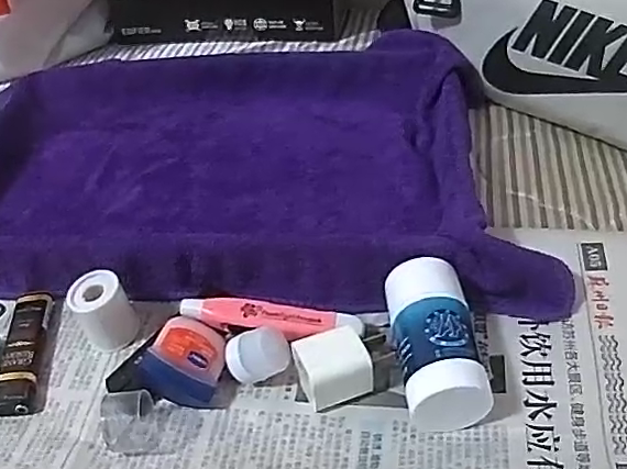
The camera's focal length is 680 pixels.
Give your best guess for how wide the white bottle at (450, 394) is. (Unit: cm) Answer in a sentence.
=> From the image, the width of the white bottle at (450, 394) is estimated at 3.3 cm.
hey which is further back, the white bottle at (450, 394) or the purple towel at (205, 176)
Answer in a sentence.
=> Seen from the camera, of the white bottle at (450, 394) and the purple towel at (205, 176) the further one is the purple towel.
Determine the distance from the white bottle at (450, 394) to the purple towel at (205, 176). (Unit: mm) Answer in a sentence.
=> The segment joining the white bottle at (450, 394) and the purple towel at (205, 176) has a length of 233 mm.
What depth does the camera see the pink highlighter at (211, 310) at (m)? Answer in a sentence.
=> Measured from the camera, the pink highlighter at (211, 310) is 0.317 m away.
